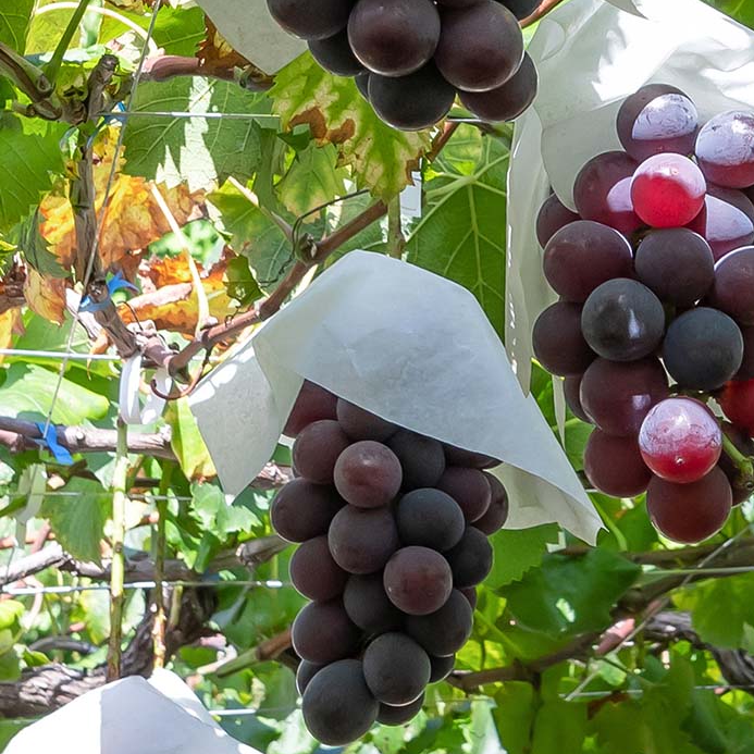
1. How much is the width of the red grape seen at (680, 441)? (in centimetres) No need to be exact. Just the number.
3
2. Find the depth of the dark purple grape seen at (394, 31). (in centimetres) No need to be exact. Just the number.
66
